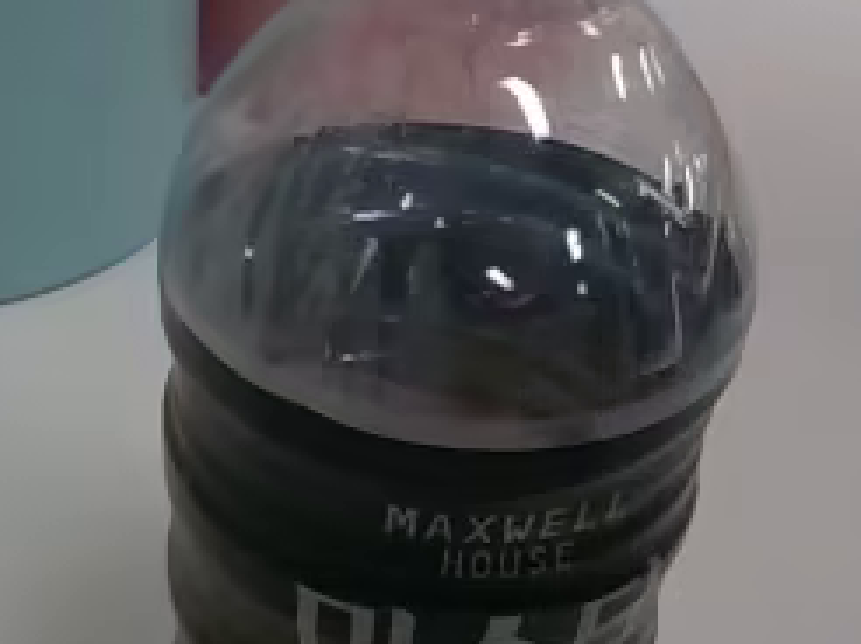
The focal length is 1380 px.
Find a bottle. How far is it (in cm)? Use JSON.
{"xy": [456, 302], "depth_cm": 13.7}
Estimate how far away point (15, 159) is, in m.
0.338
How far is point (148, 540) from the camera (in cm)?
29.1
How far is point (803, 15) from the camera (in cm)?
51.0
